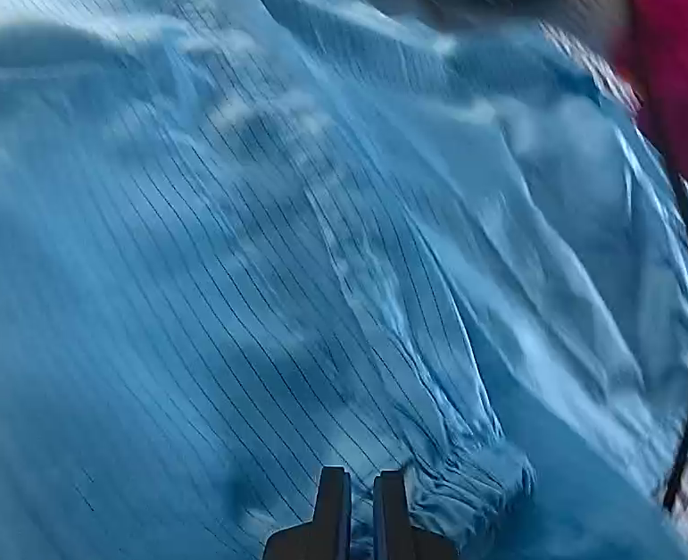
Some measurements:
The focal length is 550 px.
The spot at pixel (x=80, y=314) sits 13.8 cm from the camera.
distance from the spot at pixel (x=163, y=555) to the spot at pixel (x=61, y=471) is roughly 3.3 cm
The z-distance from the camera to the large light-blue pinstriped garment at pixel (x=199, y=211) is 16.6 cm.
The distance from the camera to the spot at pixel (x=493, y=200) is 27.5 cm.
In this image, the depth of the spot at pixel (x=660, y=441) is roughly 23.7 cm.
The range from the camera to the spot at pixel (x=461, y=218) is 25.7 cm.
